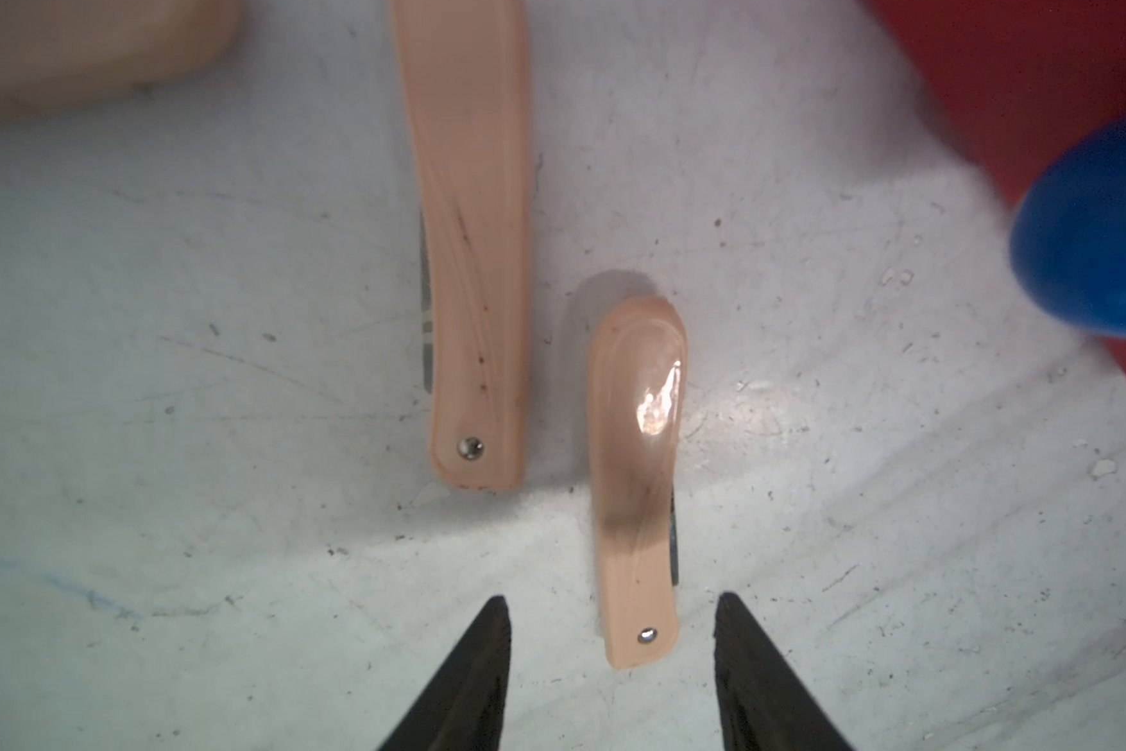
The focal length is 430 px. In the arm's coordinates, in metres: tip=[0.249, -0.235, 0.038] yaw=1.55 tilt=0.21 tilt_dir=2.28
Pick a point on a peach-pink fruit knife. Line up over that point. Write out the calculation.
Peach-pink fruit knife: pixel (636, 462)
Going straight down, the gripper lands at: (579, 536)
Offset right in the picture ~ 0.012 m
Offset up in the picture ~ 0.026 m
Picture right, in the arm's axes = (cos(yaw), sin(yaw)) = (cos(1.55), sin(1.55)) = (0.021, 1.000)
Picture up, in the arm's axes = (-sin(yaw), cos(yaw)) = (-1.000, 0.021)
Move = offset right * picture right + offset up * picture up = 0.012 * (0.021, 1.000) + 0.026 * (-1.000, 0.021) = (-0.026, 0.013) m
Goal = tip + move = (0.249, -0.235) + (-0.026, 0.013) = (0.223, -0.222) m
Length of the move = sqrt((-0.026)**2 + 0.013**2) = 0.029 m
Lined up already (within 0.02 m)? 0.029 >= 0.02, so no
